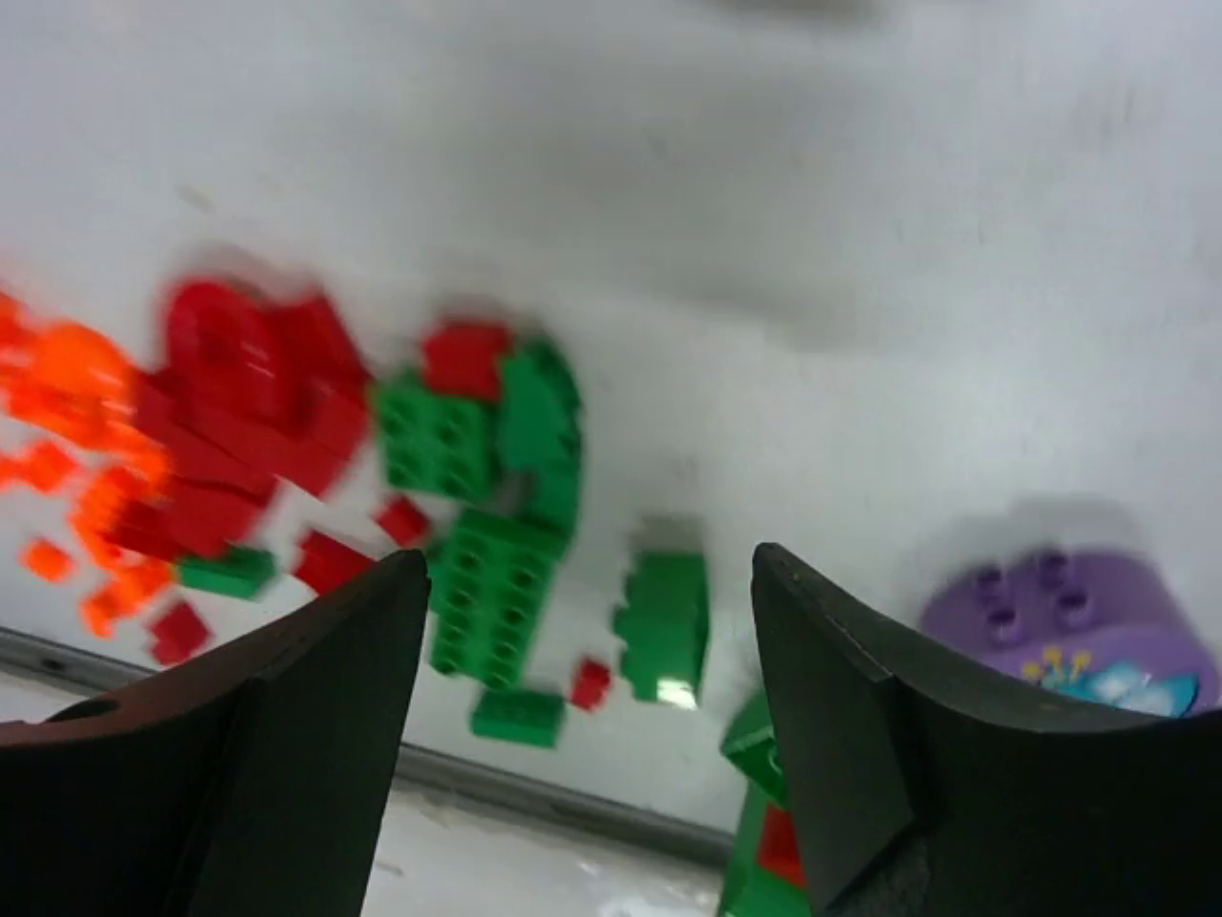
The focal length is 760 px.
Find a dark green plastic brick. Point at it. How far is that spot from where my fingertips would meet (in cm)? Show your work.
Where the fingertips would meet: at (588, 561), depth ≈ 14.9 cm
Dark green plastic brick: at (527, 717), depth ≈ 26.2 cm
Ahead = object depth - fingertip depth = 26.2 - 14.9 = 11.3 cm
Right of the fingertips ≈ -2.5 cm
Down from the fingertips ≈ 6.9 cm
Distance = sqrt(ahead^2 + right^2 + down^2) = sqrt(11.3^2 + (-2.5)^2 + 6.9^2) = 13.5 cm
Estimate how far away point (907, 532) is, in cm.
20.6
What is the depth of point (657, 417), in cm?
20.6
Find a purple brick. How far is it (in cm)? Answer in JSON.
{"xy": [1083, 621], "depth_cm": 17.6}
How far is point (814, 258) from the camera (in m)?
0.177
